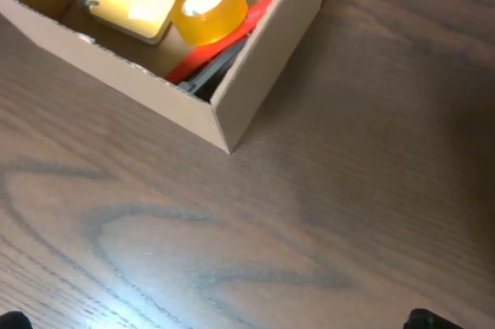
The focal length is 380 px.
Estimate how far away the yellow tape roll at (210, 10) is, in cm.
26.7
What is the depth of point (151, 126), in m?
0.300
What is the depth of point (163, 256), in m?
0.288
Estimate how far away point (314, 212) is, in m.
0.277
